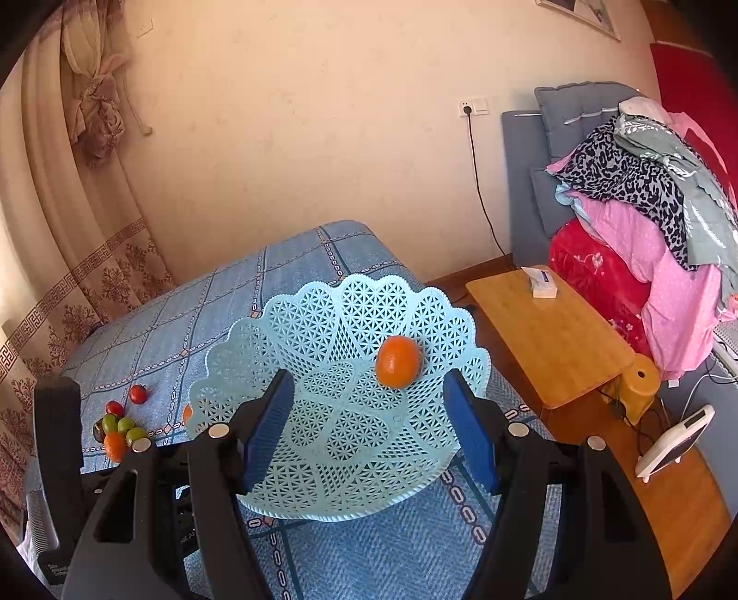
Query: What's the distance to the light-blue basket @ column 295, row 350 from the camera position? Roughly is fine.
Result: From the viewpoint of this photo, the light-blue basket @ column 295, row 350 is 0.26 metres away.
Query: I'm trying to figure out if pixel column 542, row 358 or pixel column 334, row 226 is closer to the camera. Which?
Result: In this photo, of pixel column 542, row 358 and pixel column 334, row 226, the one closer to the camera is pixel column 334, row 226.
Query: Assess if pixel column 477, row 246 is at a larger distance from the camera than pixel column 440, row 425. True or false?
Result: True.
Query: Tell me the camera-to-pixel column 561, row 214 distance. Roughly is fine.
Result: The distance between the lens and pixel column 561, row 214 is 1.03 metres.
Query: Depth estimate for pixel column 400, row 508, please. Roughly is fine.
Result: From the viewpoint of this photo, pixel column 400, row 508 is 0.14 metres away.
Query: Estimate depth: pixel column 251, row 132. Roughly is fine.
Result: The depth of pixel column 251, row 132 is 0.90 metres.
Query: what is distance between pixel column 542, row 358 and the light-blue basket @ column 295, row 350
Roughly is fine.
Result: Straight-line distance, pixel column 542, row 358 to the light-blue basket @ column 295, row 350: 0.70 metres.
